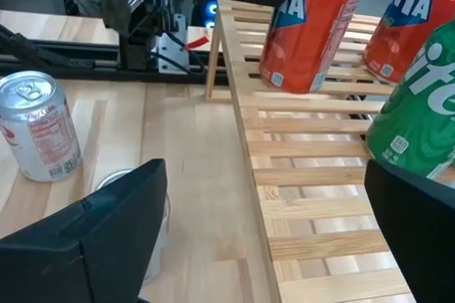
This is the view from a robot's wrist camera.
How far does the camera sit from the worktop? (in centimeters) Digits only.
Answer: 42.6
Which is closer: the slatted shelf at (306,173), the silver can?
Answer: slatted shelf
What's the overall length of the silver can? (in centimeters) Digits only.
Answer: 12.9
